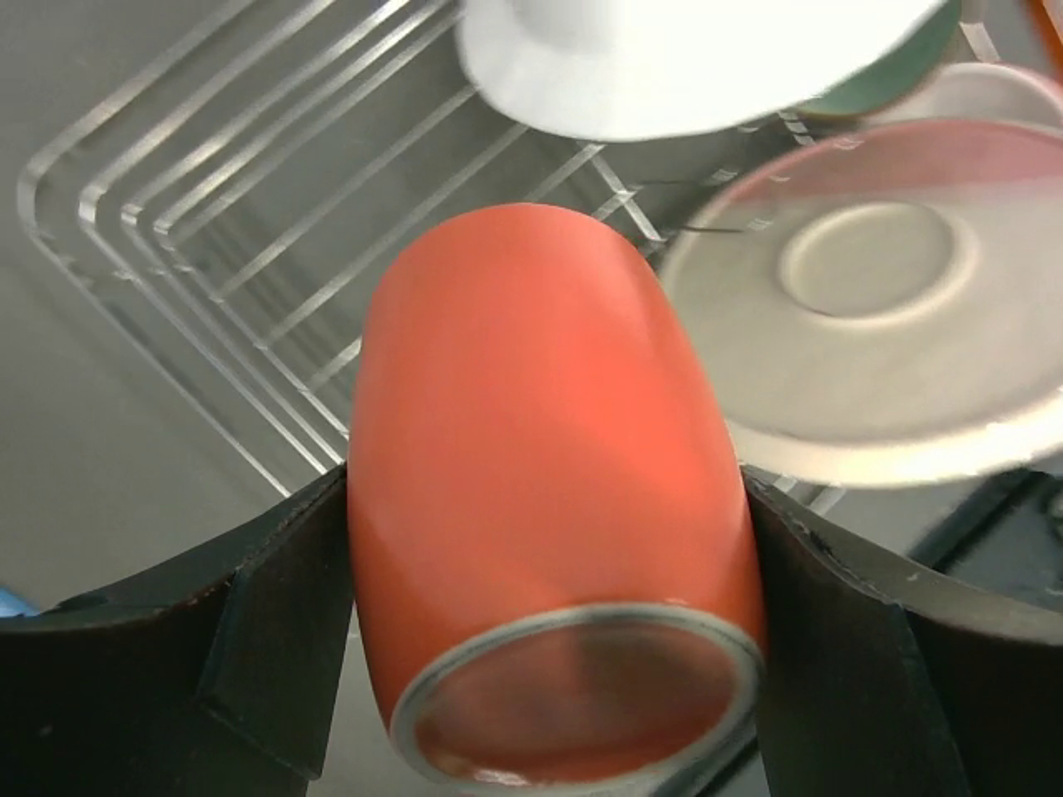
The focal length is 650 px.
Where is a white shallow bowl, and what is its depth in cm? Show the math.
Location: (600, 70)
Edge pixels: (465, 70), (859, 70)
Span in pixels = 859 - 465 = 394 px
True span ≈ 15.5 cm
Distance from the camera = focal length * true span / span in pixels = 650 * 15.5 / 394 = 25.6 cm
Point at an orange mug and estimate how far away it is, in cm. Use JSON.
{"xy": [555, 555], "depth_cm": 8.6}
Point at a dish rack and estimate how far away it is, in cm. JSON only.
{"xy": [230, 203], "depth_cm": 32.2}
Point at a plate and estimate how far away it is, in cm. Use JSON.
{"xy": [869, 289], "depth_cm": 26.8}
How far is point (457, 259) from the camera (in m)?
0.134
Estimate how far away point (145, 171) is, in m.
0.311
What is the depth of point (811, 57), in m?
0.213
